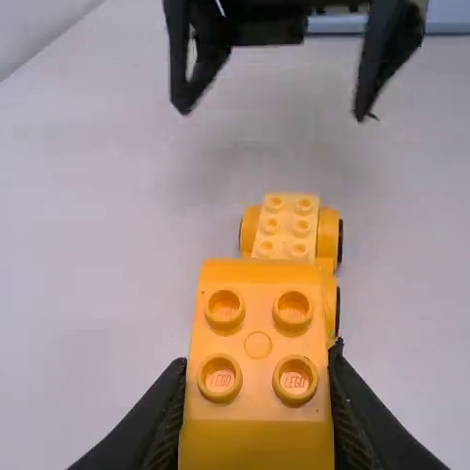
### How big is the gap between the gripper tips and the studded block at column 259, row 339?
0.5 inches

